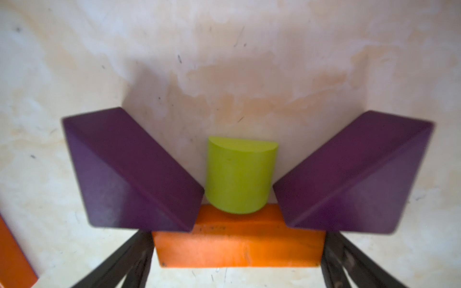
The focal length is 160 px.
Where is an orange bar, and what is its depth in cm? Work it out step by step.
Position in the image: (229, 240)
Edges: (153, 236), (325, 235)
Size in pixels = √((325 − 153)² + (236 − 235)²) = 172 px
True size ≈ 8.7 cm
Depth = focal length × true size ÷ size in pixels = 160 × 8.7 ÷ 172 = 8.1 cm
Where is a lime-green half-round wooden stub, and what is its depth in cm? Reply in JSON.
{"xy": [240, 159], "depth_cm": 6.8}
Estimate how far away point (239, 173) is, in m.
0.070
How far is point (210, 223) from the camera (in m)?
0.080
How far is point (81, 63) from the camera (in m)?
0.076
